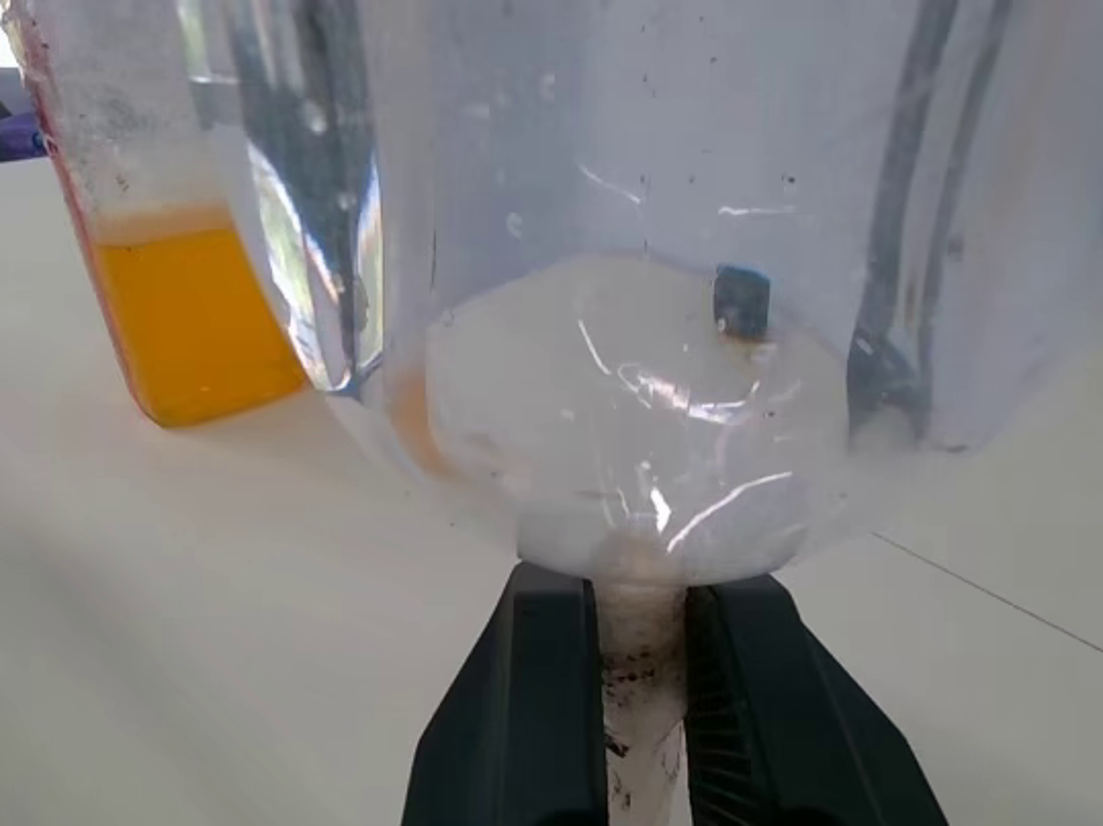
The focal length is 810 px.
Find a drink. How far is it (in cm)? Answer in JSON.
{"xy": [211, 377], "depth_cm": 26.5}
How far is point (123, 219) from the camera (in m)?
0.233
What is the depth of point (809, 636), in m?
0.073
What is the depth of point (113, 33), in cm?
20.7
